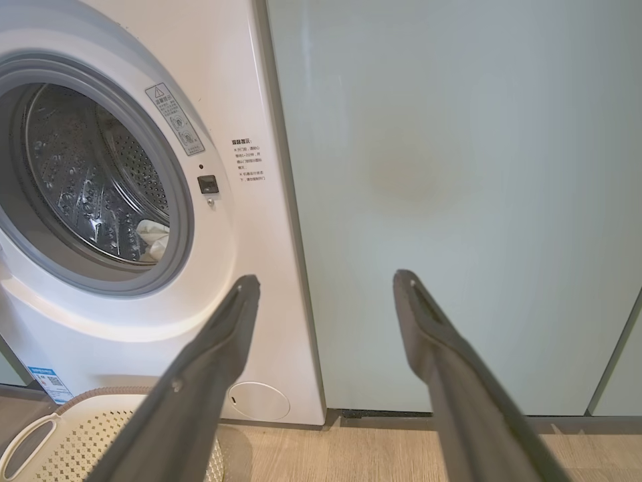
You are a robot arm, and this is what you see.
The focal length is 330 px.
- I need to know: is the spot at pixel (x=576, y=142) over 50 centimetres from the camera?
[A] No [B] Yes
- A
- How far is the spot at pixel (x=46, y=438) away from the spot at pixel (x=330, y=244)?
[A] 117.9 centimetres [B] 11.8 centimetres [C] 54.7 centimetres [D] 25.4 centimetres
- C
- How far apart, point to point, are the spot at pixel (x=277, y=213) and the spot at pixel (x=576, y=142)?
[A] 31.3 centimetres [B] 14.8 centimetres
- A
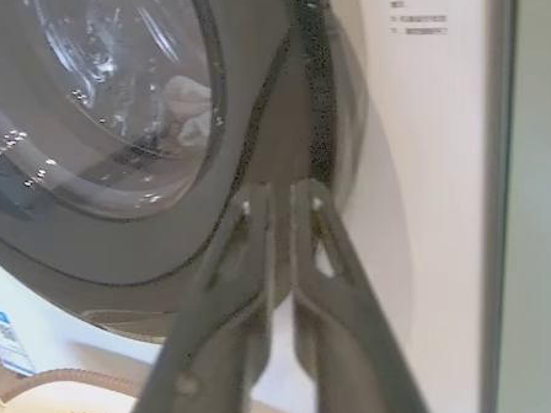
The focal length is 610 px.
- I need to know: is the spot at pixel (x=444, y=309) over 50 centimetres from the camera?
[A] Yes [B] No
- B
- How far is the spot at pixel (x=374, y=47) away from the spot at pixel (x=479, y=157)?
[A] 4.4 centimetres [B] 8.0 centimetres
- B
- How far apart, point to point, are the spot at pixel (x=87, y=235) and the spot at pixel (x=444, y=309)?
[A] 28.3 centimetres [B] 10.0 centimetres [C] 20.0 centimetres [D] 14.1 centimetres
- A
